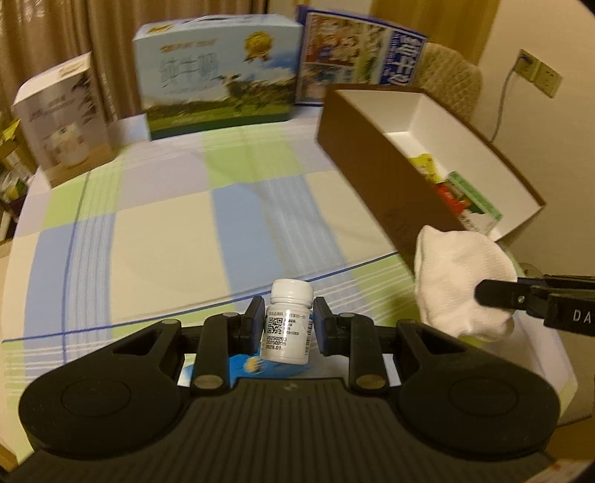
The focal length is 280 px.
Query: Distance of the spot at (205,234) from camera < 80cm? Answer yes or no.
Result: yes
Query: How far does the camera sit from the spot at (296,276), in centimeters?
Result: The depth is 32.3cm.
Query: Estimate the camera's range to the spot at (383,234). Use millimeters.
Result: 376mm, roughly.
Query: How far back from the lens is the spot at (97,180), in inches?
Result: I'd estimate 14.7in.
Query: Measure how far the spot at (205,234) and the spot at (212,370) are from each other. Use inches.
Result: Around 11.5in, point to point.
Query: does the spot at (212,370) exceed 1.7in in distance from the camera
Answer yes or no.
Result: yes
